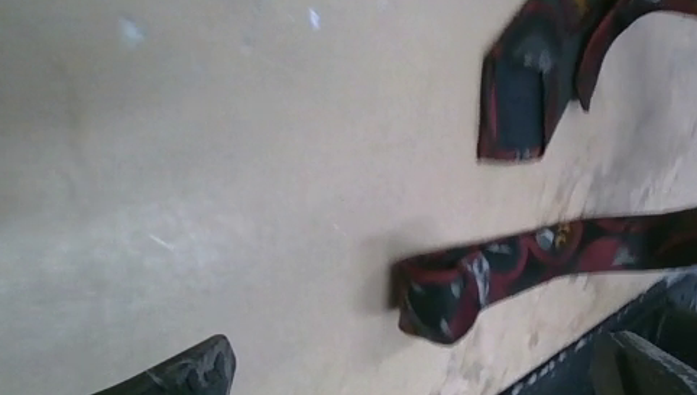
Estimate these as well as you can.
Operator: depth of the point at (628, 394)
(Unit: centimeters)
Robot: That's 12.6 cm.
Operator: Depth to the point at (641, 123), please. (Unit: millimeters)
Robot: 472 mm, roughly.
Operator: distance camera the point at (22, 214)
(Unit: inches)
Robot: Roughly 7.7 in.
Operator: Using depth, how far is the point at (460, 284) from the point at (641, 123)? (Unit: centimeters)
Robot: 28.4 cm or so.
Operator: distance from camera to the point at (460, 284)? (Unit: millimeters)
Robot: I'd say 280 mm.
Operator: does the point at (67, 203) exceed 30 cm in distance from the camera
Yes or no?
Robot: no
